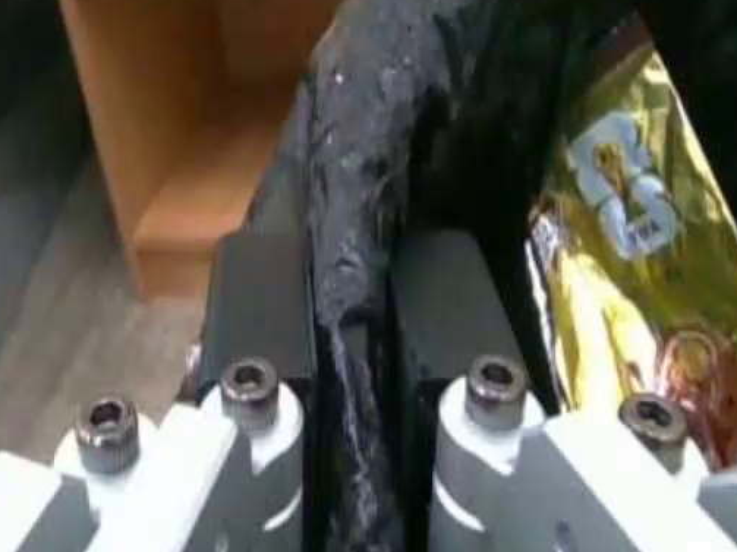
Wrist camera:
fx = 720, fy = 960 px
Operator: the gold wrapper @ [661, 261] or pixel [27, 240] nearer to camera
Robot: gold wrapper @ [661, 261]
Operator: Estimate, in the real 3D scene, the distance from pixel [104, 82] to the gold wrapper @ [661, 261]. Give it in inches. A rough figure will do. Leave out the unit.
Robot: 23
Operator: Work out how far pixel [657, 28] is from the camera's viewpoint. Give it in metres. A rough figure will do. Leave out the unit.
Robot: 0.19
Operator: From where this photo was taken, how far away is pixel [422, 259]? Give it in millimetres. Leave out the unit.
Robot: 119
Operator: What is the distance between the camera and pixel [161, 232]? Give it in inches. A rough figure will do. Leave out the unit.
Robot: 29
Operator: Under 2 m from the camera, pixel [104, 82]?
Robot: Yes.
